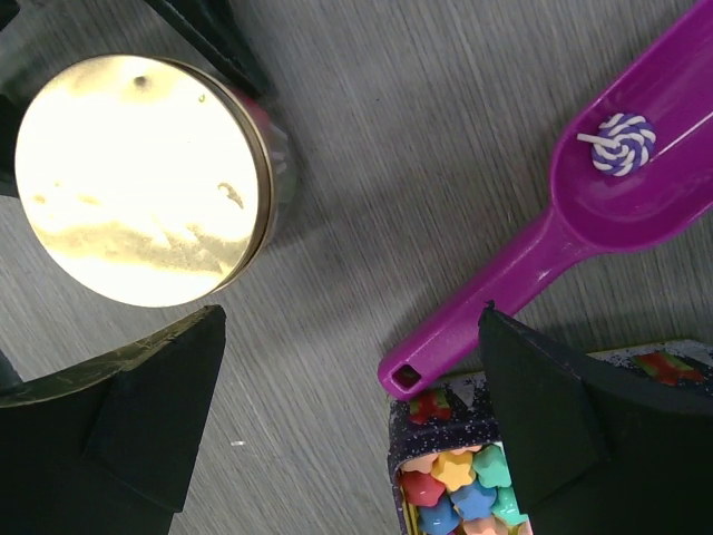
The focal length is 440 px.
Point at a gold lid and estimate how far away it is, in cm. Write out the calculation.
Location: (145, 188)
Endpoints: (47, 85), (235, 273)
Size in the image = sqrt((235 - 47)^2 + (273 - 85)^2) = 266 px
Physical size: about 8.1 cm
Depth = focal length * physical size / size in the image = 440 * 8.1 / 266 = 13.4 cm
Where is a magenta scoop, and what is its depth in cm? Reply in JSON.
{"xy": [599, 212], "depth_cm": 17.7}
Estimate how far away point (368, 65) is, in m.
0.191
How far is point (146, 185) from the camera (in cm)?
13.9
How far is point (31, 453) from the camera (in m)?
0.062
